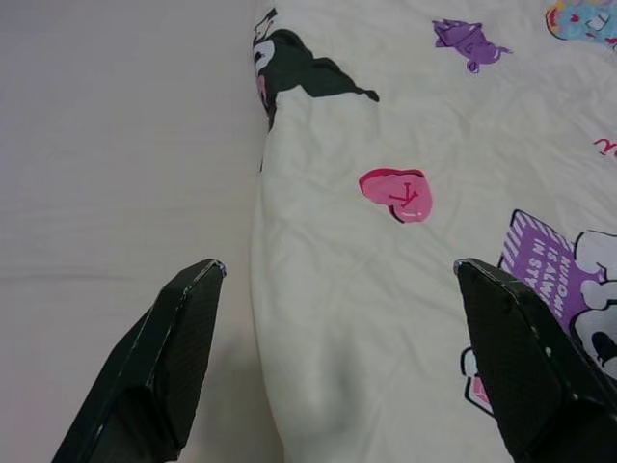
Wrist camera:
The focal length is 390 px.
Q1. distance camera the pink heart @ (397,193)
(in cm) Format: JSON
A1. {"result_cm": 37.0}

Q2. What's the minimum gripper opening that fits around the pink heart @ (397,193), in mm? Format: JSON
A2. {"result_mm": 65}

